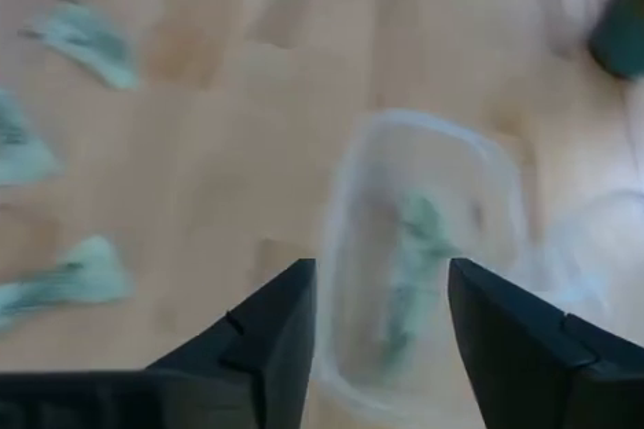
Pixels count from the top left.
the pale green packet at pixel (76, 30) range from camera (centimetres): 24.1
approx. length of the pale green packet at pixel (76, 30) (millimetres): 54
